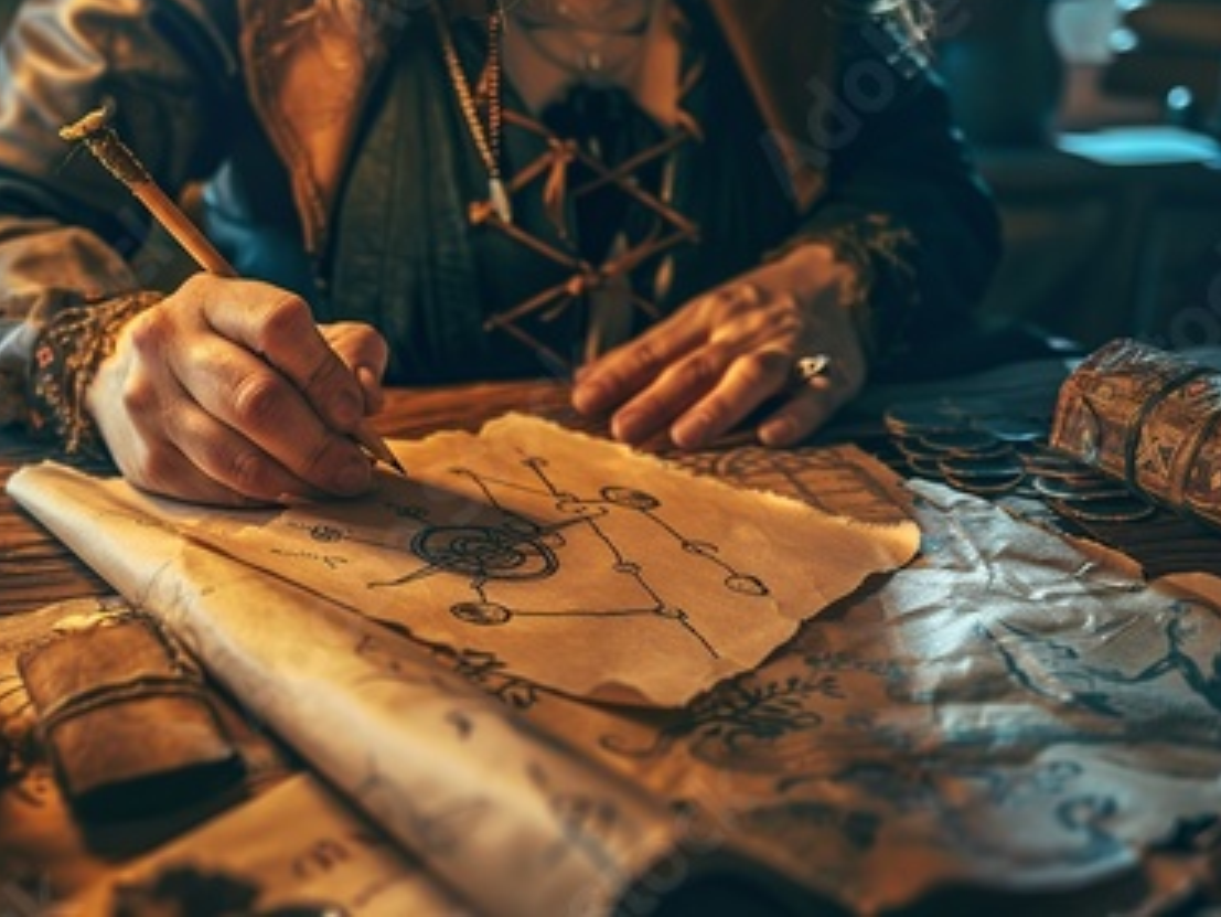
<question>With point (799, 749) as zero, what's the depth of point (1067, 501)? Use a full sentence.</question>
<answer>The front-to-back separation from point (799, 749) back to point (1067, 501) is 211 millimetres.</answer>
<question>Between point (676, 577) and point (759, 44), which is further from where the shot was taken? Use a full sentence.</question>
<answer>In this photo, of point (759, 44) and point (676, 577), the more distant one is point (759, 44).</answer>
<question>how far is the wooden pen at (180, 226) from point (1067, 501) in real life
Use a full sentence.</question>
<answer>From point (1067, 501) to the wooden pen at (180, 226) it is 374 millimetres.</answer>
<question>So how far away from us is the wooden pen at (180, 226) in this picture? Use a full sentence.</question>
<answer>Measured from the camera, the wooden pen at (180, 226) is 974 millimetres away.</answer>
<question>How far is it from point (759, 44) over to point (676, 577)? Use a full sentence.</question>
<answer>The Euclidean distance from point (759, 44) to point (676, 577) measures 448 millimetres.</answer>
